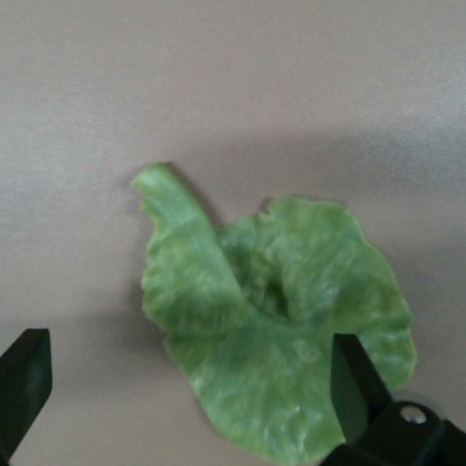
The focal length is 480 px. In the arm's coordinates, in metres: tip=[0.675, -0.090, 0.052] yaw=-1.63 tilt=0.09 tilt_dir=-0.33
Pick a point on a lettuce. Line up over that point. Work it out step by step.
Lettuce: pixel (249, 298)
Where the gripper would land: (196, 320)
Error right in the image ≈ 0.024 m
Error up in the image ≈ 0.007 m
Image right, in the arm's axes = (cos(yaw), sin(yaw)) = (cos(-1.63), sin(-1.63)) = (-0.059, -0.998)
Image up, in the arm's axes = (-sin(yaw), cos(yaw)) = (0.998, -0.059)
Move = error right · image right + error up · image up = 0.024 · (-0.059, -0.998) + 0.007 · (0.998, -0.059) = (0.006, -0.024) m
Goal = tip + move = (0.675, -0.090) + (0.006, -0.024) = (0.681, -0.114) m
Length of the move = √(0.006² + (-0.024)²) = 0.025 m
Lined up before the move (within 0.02 m)? 0.025 ≥ 0.02, so no
